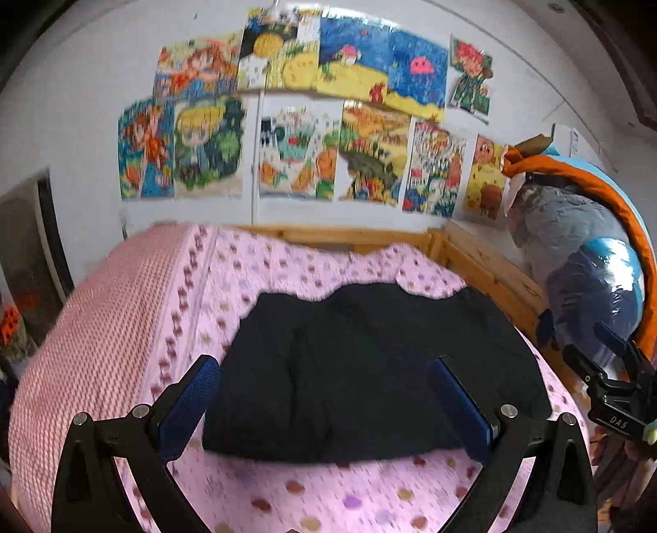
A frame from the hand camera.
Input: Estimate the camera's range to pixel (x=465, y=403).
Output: 7.3 centimetres.
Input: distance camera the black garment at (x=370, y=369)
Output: 28.2 centimetres.
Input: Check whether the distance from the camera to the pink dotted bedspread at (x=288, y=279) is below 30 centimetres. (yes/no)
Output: No.
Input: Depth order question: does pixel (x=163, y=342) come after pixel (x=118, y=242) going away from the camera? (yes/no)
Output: No.
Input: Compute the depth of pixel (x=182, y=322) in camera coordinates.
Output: 38.8 centimetres.
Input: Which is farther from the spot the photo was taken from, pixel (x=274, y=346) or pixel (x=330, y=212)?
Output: Pixel (x=330, y=212).
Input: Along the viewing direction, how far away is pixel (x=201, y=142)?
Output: 66.6 centimetres.
